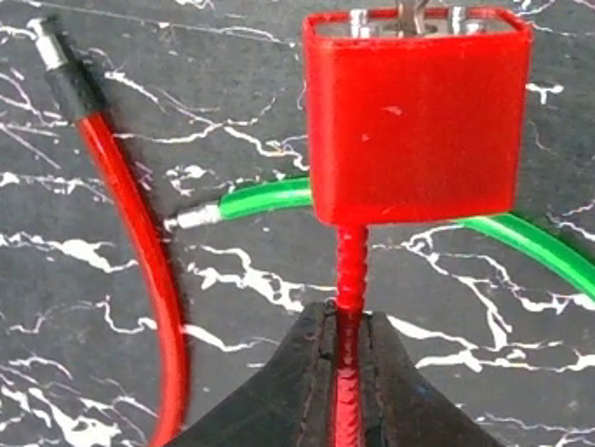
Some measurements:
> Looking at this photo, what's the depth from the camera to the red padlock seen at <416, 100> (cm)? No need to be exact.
11 cm
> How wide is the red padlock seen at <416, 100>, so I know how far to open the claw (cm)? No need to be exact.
3 cm
